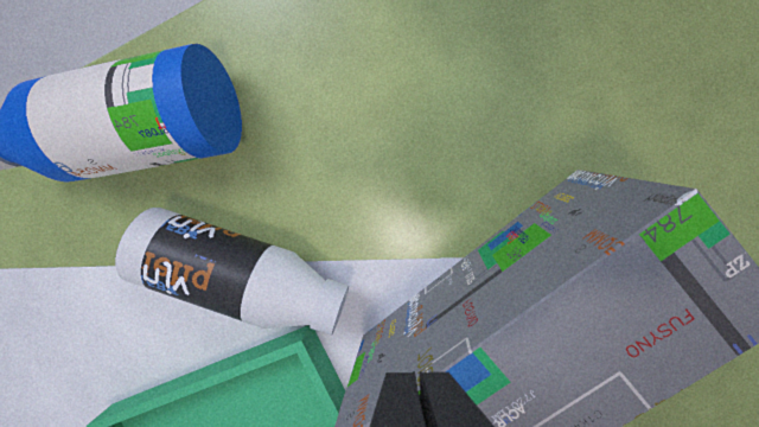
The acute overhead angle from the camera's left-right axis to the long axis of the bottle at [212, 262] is 17 degrees.
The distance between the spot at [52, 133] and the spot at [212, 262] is 0.100 m.
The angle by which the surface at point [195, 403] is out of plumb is 90 degrees.
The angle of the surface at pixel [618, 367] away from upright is 90 degrees.
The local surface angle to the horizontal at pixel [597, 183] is 90 degrees.
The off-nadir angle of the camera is 12 degrees.
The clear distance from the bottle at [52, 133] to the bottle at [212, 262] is 0.023 m.
